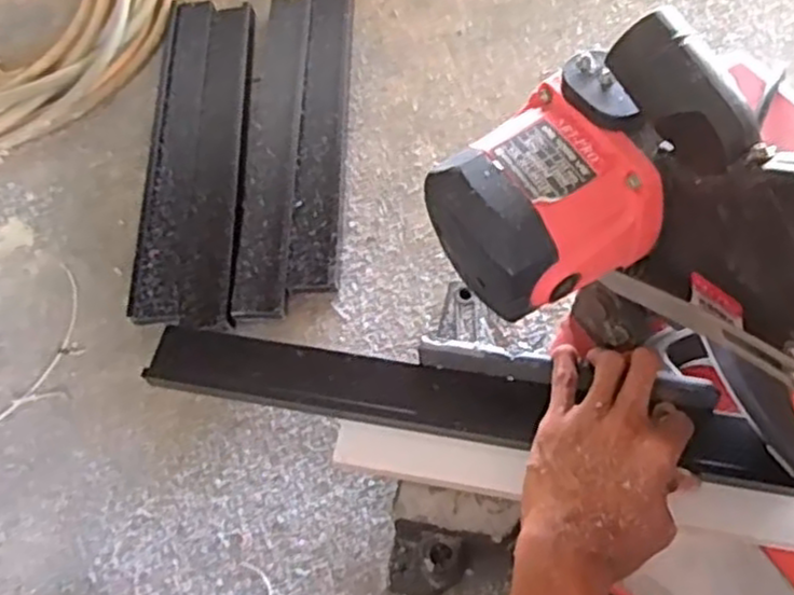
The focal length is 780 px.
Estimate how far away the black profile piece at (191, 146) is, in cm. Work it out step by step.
Opposite edges: (205, 2), (178, 324)
Physical size ~ 32.5 cm
Size in pixels = sqrt((205 - 178)**2 + (324 - 2)**2) = 323 px
Distance = focal length * physical size / size in pixels = 780 * 32.5 / 323 = 78.5 cm
